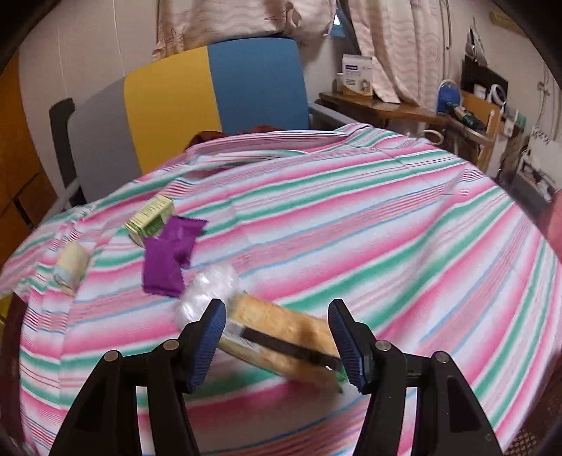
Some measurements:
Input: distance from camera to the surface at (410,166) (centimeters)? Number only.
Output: 34.0
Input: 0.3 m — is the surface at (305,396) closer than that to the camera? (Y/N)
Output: Y
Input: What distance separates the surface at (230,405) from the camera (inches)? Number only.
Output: 4.8
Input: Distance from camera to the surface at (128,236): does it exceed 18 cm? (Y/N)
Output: Y
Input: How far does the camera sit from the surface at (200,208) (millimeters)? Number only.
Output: 291
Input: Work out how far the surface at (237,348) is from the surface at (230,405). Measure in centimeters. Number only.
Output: 4.6
